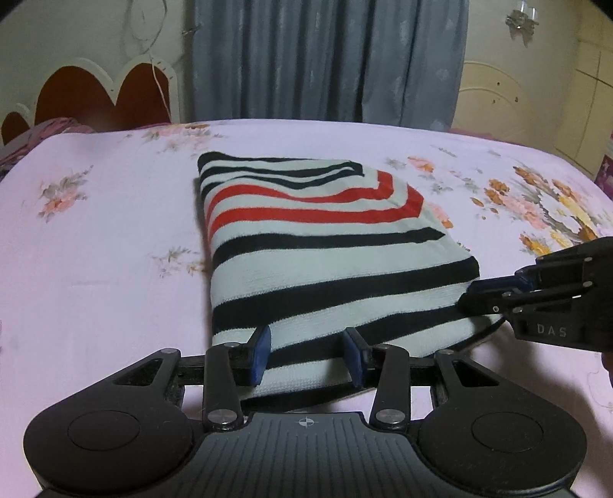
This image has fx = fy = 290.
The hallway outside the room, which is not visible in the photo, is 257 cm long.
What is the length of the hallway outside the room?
257 cm
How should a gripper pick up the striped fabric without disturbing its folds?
It should grasp all the folded layers together near an edge and lift slowly.
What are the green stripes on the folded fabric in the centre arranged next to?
The fabric has no green stripes; its coloured stripes are red, and they lie among black and white ones.
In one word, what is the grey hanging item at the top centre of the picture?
Curtain
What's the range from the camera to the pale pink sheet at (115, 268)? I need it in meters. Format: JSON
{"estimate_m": 0.222}
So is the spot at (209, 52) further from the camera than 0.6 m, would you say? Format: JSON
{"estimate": true}
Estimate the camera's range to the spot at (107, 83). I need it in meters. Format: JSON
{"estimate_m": 1.088}
